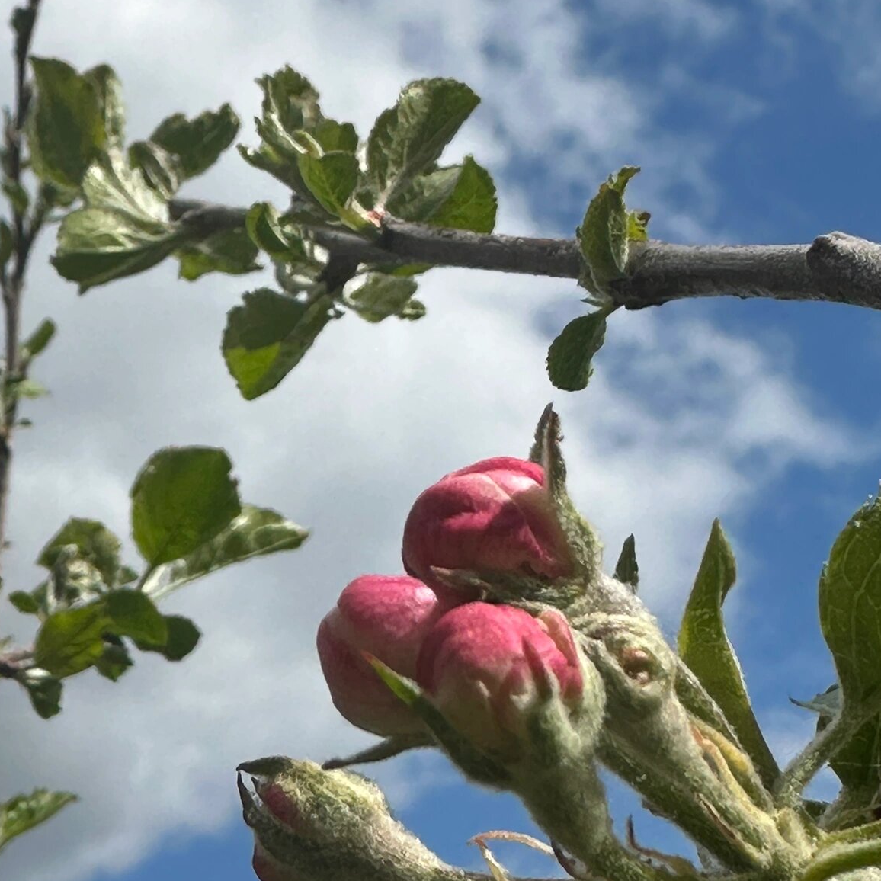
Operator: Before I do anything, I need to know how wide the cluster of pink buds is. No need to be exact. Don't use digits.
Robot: Two centimetres
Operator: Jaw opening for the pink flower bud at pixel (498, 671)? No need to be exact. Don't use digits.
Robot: One centimetre
